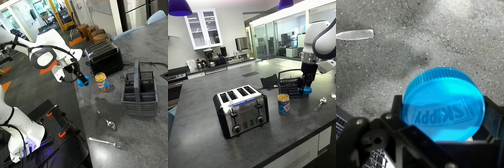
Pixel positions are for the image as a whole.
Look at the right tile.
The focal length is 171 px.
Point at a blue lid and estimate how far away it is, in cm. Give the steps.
Pixel: (443, 111)
Edge pixels: (410, 82), (480, 126)
Span in pixels = sqrt((480 - 410)^2 + (126 - 82)^2) = 83 px
Actual span ≈ 7.0 cm
Depth = focal length * actual span / span in pixels = 171 * 7.0 / 83 = 14.4 cm
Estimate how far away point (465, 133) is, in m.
0.149
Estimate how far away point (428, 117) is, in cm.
14.5
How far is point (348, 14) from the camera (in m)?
0.279
